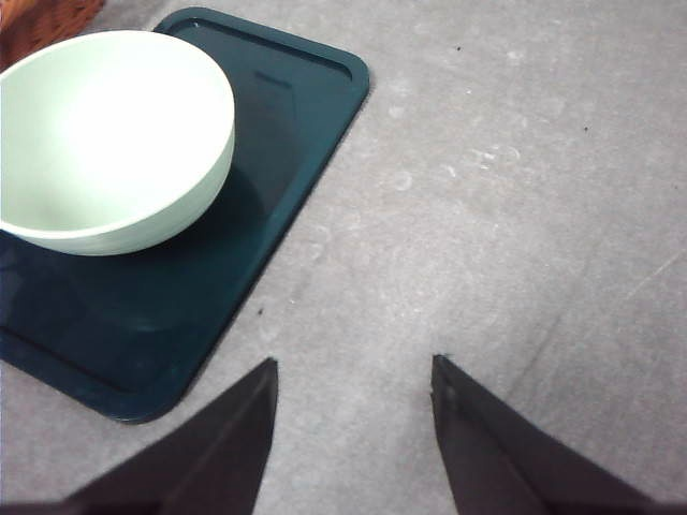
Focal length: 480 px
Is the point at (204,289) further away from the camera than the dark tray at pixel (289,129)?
no

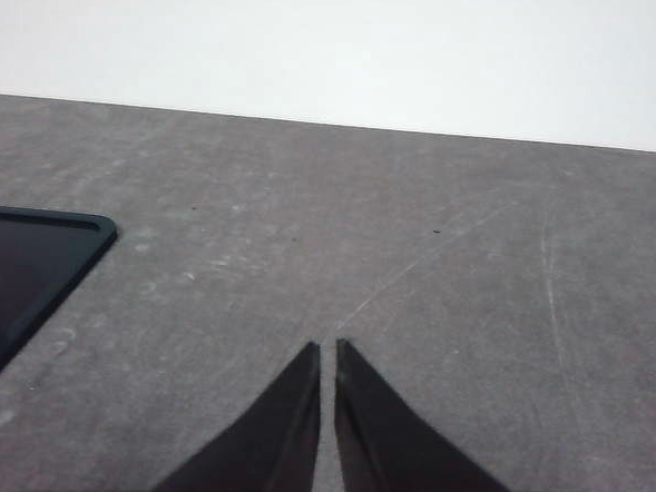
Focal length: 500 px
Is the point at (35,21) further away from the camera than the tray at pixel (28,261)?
yes

